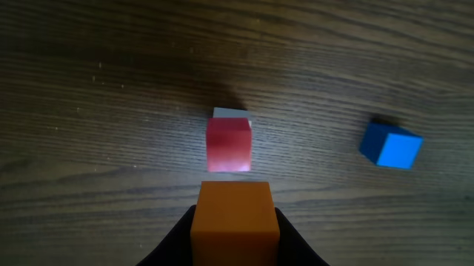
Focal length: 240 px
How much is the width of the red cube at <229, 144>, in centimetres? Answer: 2.5 centimetres
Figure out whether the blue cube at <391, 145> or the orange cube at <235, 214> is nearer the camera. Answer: the orange cube
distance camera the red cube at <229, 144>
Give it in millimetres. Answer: 134 millimetres
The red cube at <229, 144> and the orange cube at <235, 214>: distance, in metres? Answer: 0.064 metres
